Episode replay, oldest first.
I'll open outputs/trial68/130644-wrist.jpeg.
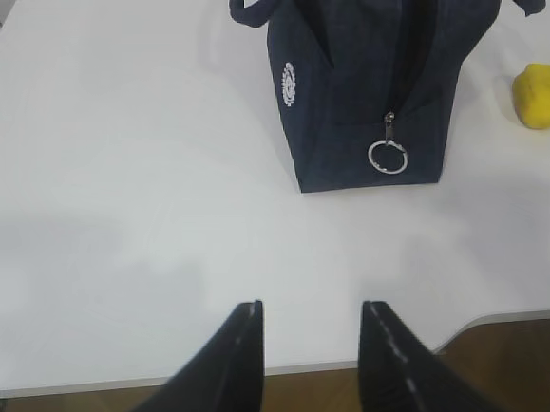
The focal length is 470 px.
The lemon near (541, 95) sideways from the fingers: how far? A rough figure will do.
It comes to 8 inches right.
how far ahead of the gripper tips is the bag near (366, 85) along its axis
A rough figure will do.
Looks like 9 inches.
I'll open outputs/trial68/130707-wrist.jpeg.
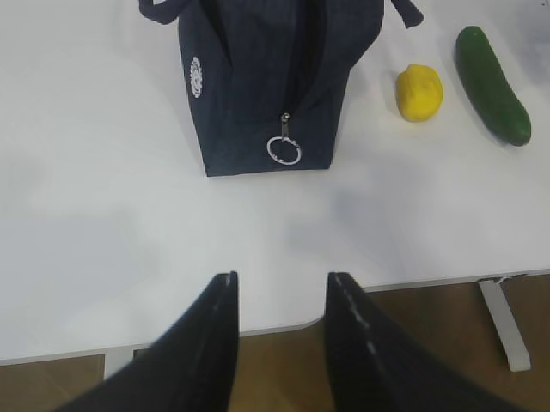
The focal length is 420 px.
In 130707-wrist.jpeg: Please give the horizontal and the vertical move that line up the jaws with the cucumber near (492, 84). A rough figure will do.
Adjust 9 inches right and 1 inch up.
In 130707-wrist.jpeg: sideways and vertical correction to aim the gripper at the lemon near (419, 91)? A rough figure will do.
Roughly 6 inches right and 1 inch up.
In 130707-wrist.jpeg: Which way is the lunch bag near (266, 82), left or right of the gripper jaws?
Left, as far as I can tell.
